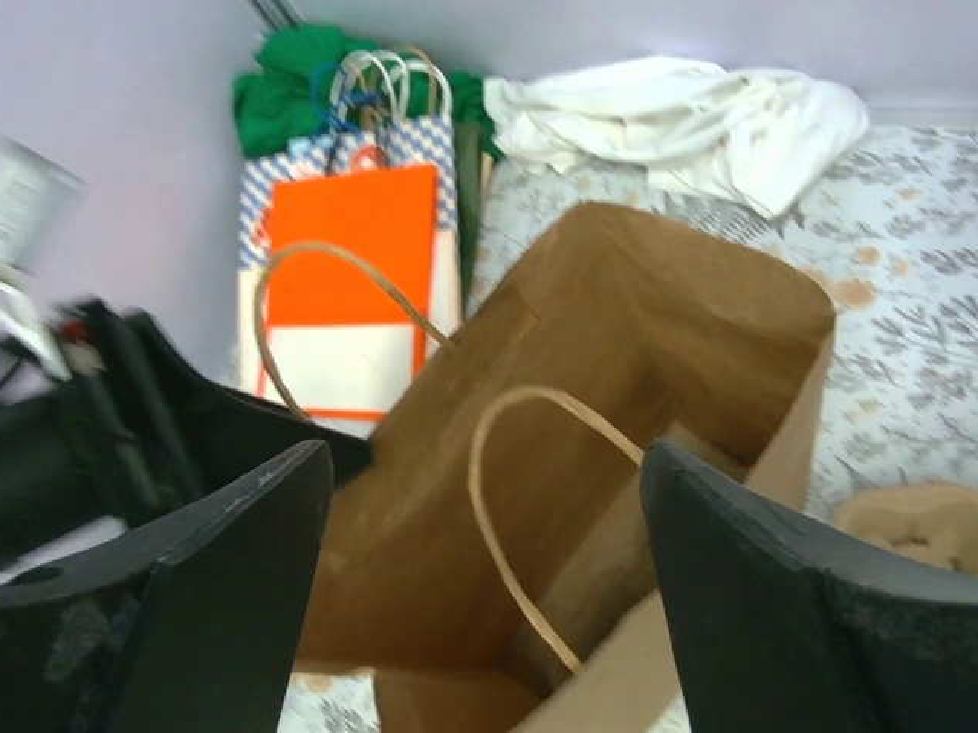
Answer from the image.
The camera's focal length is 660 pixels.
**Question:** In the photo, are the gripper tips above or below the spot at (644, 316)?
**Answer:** Below.

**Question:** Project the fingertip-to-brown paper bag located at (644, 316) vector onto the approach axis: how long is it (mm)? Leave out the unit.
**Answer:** 199

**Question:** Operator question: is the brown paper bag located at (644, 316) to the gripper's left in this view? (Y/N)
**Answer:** N.

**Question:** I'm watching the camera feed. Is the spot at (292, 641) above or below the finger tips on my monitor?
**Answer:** Below.

